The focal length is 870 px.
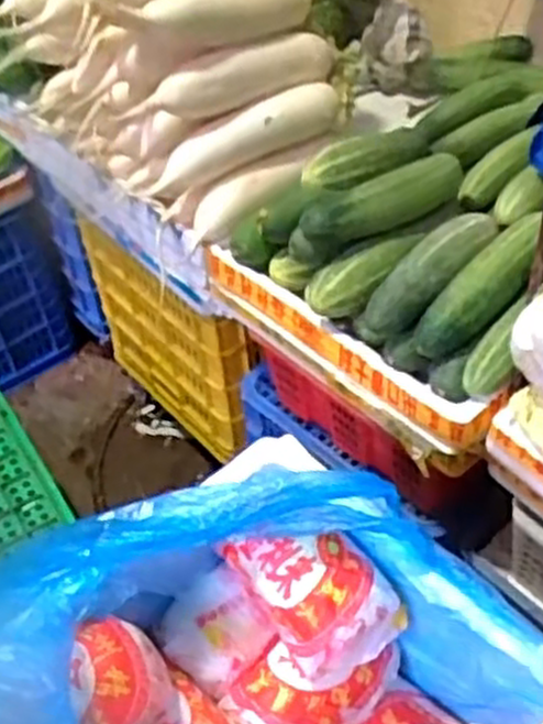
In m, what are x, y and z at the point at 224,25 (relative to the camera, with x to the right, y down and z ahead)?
(-0.049, -0.383, 1.119)

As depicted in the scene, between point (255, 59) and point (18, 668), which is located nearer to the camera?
point (18, 668)

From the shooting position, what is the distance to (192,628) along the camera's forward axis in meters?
0.79

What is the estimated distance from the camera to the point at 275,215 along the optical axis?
1.07m

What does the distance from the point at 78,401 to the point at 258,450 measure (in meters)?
0.97

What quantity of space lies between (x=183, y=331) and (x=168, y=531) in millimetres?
673

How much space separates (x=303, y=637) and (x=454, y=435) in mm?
305

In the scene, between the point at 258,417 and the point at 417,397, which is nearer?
the point at 417,397

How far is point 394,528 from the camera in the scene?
2.302 feet

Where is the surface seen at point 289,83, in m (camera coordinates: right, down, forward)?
(0.028, -0.332, 1.151)

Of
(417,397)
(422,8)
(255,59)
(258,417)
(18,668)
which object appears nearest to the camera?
(18,668)

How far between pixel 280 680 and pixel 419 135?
27.22 inches

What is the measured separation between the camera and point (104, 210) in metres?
1.31

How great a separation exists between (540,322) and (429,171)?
298 millimetres

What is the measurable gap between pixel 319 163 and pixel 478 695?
60.7 cm

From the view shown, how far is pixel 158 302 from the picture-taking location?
4.535 ft

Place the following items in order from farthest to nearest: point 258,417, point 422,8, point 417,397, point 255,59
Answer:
point 422,8 > point 258,417 > point 255,59 > point 417,397

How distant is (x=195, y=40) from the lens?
3.642 ft

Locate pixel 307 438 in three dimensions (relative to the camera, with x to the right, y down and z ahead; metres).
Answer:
(0.052, 0.111, 1.218)

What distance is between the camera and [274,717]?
2.512 feet

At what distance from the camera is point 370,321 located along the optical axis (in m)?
0.98

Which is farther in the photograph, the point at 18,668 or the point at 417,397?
the point at 417,397

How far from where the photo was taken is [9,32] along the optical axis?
1.18m
